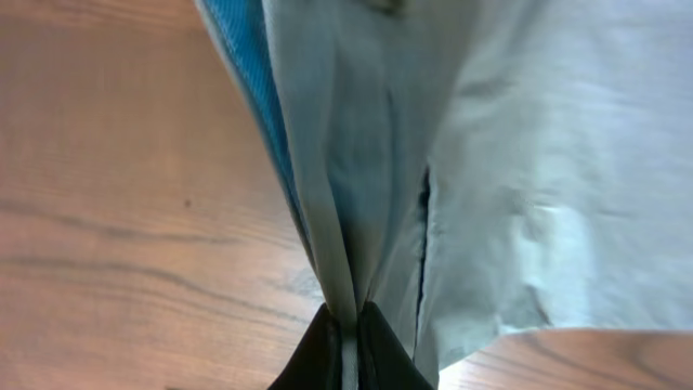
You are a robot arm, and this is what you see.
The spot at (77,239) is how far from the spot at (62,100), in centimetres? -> I'd say 14.4 cm.
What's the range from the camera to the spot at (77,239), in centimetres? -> 36.9 cm, roughly.
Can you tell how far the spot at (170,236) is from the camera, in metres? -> Roughly 0.352 m.
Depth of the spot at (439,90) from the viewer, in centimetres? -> Around 27.8 cm.
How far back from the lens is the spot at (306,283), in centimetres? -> It's roughly 34.3 cm from the lens.
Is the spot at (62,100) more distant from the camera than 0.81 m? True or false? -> false
